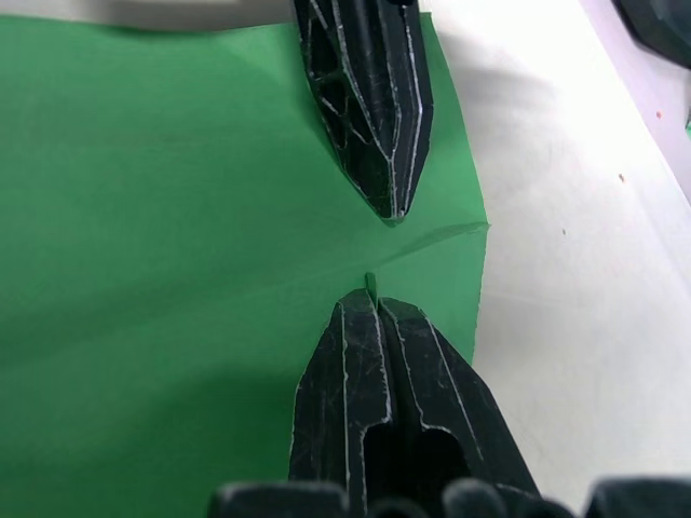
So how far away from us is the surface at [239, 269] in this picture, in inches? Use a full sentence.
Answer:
The surface at [239, 269] appears at a camera distance of 3.8 in.
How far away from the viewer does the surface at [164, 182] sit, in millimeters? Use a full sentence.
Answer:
In camera coordinates, the surface at [164, 182] has a depth of 95 mm.
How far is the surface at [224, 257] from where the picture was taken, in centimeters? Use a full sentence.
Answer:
The surface at [224, 257] has a depth from the camera of 9.5 cm.
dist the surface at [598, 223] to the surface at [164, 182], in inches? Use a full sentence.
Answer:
A string stretched from the surface at [598, 223] to the surface at [164, 182] would measure 7.2 in.
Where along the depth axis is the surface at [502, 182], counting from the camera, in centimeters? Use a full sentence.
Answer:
From the lens, the surface at [502, 182] is about 16.4 cm away.
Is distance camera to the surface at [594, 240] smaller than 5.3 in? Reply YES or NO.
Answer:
NO
